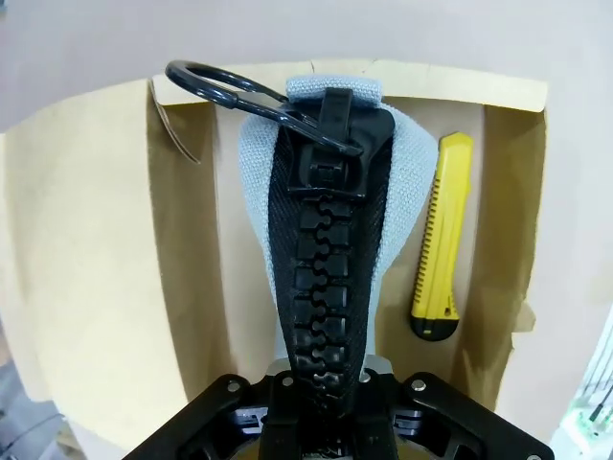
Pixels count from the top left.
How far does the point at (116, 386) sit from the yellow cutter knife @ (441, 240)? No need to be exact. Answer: 23 cm
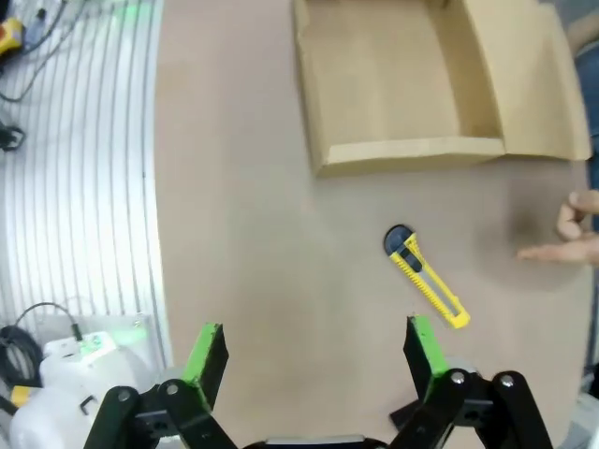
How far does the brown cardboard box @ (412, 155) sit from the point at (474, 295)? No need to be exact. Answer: 20 cm
